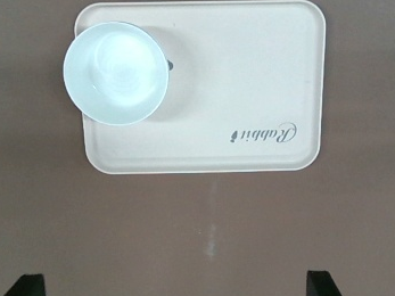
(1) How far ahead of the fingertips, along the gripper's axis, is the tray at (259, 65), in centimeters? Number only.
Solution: 40
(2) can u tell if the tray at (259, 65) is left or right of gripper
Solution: right
